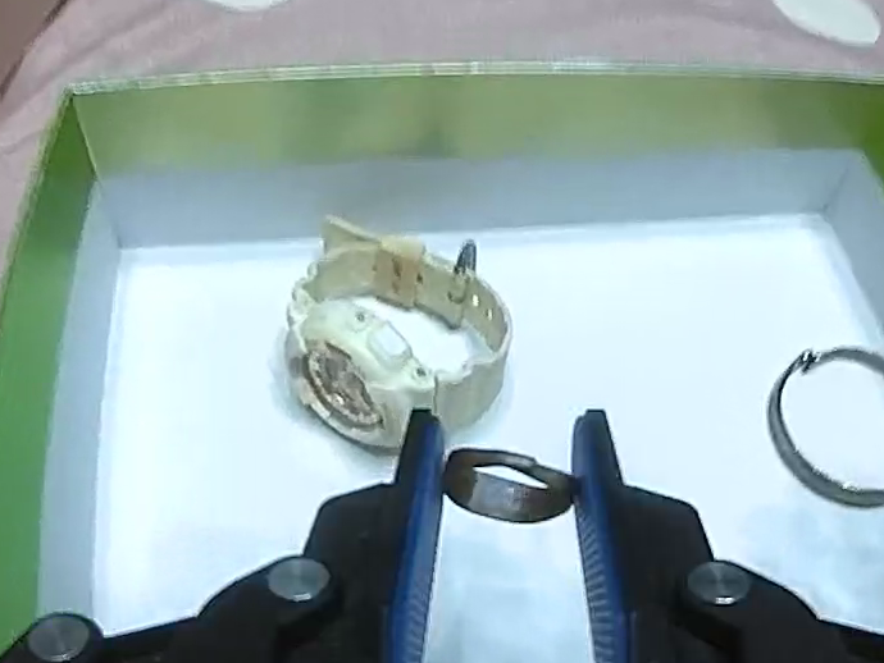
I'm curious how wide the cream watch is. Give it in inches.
2.3 inches
